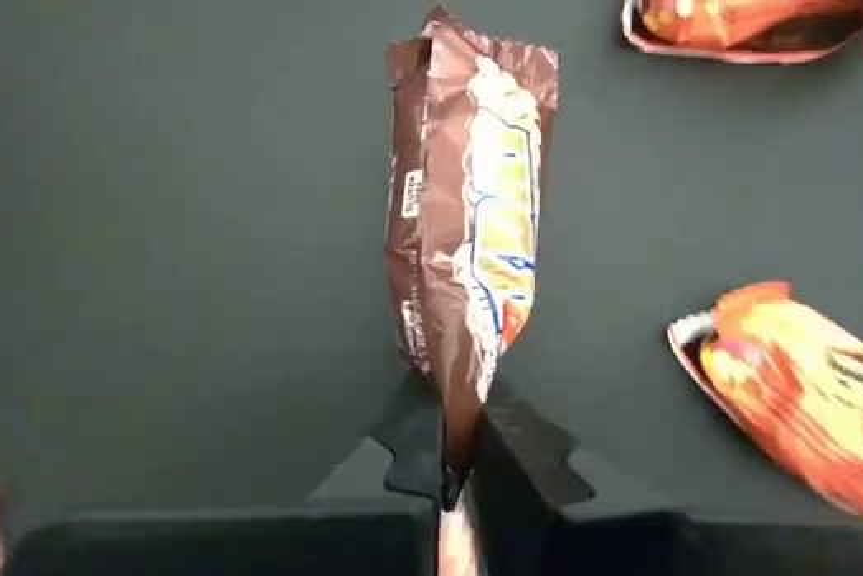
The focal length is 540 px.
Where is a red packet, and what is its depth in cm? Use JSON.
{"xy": [807, 388], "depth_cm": 13.1}
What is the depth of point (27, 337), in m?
0.153
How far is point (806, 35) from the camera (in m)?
0.151
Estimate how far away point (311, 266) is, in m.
0.155
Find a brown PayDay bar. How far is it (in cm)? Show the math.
Position in the image: (472, 81)
Edge pixels: (386, 241), (537, 241)
Size in the image = 537 − 386 = 151 px
Actual size ≈ 2.8 cm
Distance = focal length × actual size ÷ size in the image = 540 × 2.8 ÷ 151 = 10.0 cm
